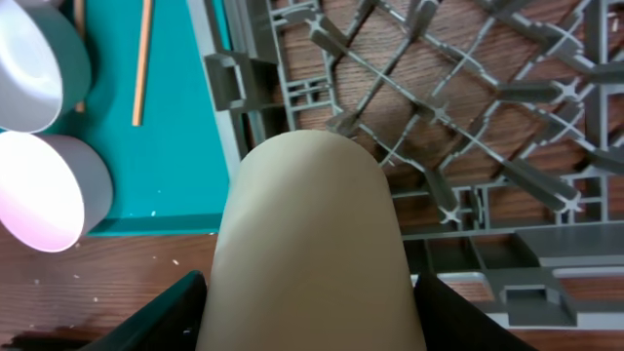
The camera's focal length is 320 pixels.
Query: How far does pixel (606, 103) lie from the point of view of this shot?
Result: roughly 19.4 centimetres
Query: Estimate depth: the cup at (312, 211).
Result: roughly 8.5 centimetres
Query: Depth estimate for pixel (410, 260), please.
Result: roughly 23.8 centimetres
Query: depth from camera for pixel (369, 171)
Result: roughly 10.6 centimetres
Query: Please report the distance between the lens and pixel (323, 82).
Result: roughly 23.7 centimetres
